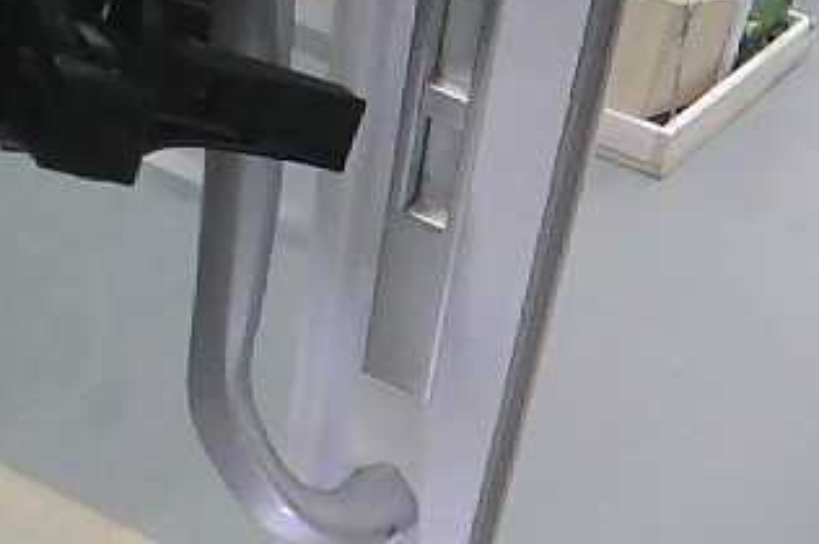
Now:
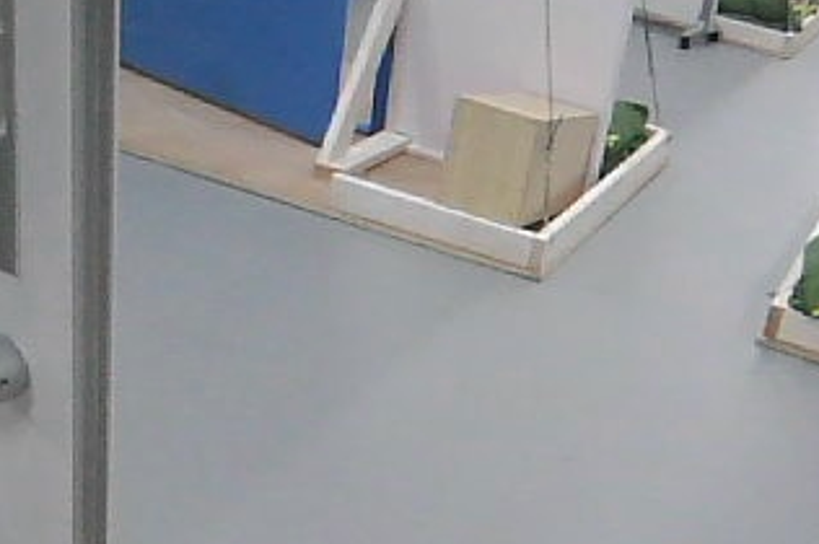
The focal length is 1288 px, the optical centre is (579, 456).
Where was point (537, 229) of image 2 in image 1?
[663, 121]
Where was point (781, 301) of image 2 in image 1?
out of view
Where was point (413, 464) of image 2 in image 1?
hidden
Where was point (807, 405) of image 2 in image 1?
out of view
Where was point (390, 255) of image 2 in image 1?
hidden
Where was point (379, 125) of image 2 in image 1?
out of view
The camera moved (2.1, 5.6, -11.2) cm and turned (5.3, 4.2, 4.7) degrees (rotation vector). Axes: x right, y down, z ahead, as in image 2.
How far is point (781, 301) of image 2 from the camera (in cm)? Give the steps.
In image 1: out of view, so can't triangulate
Depth by eye ≈ 266.4 cm
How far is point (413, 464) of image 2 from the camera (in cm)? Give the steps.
In image 1: hidden, so can't triangulate
Depth by eye ≈ 200.5 cm
